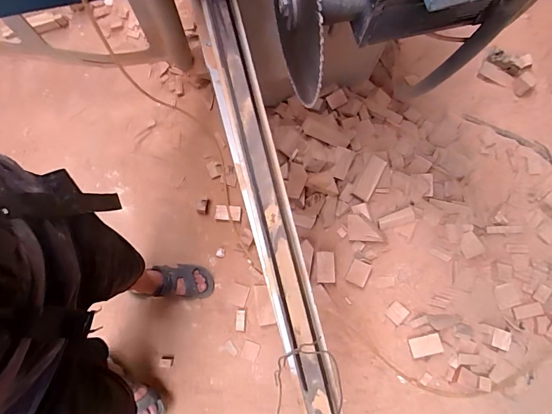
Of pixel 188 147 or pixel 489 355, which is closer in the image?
pixel 489 355

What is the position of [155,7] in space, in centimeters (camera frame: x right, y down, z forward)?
(-31.8, -52.4, 97.8)

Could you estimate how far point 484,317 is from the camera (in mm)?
1188

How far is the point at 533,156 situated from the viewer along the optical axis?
4.488 ft

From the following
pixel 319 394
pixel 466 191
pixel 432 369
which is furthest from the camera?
pixel 466 191

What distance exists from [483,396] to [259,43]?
1.264 meters

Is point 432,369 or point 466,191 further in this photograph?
point 466,191

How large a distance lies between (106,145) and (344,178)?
34.55 inches

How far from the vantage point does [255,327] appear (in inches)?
48.24

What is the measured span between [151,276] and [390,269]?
0.774 meters

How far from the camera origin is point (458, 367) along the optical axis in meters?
1.149

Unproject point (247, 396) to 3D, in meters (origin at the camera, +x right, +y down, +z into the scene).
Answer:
(-0.094, 0.612, 1.211)

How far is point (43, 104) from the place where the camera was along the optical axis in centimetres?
134.4

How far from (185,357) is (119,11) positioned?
133.1 centimetres

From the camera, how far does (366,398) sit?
1157 millimetres

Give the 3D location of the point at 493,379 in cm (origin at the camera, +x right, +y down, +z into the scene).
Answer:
(67.4, 53.5, 116.4)

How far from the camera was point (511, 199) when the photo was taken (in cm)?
131.6

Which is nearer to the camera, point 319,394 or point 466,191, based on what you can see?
point 319,394

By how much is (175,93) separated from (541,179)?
53.94 inches

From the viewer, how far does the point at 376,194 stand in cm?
120.3

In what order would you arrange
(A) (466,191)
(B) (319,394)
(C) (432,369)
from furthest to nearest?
(A) (466,191)
(C) (432,369)
(B) (319,394)

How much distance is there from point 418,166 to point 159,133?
945 mm

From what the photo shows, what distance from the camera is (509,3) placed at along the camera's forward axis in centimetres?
59.8
